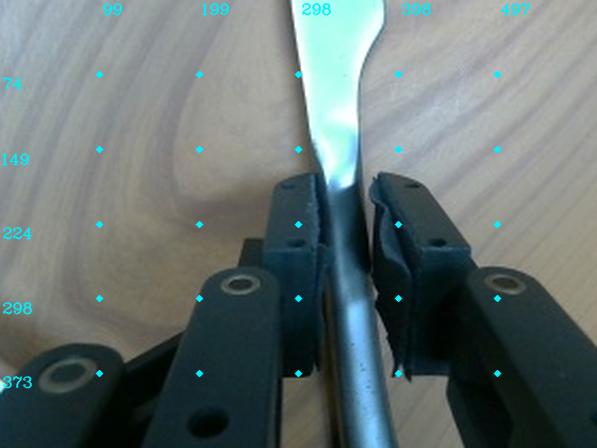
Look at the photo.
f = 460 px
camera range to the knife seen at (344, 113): 100mm.
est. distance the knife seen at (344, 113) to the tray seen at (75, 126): 57mm.
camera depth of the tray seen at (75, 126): 99mm.
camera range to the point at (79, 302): 102mm.
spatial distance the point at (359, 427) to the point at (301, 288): 45mm.
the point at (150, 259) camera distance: 104mm.
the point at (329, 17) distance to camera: 96mm.
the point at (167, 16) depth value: 100mm.
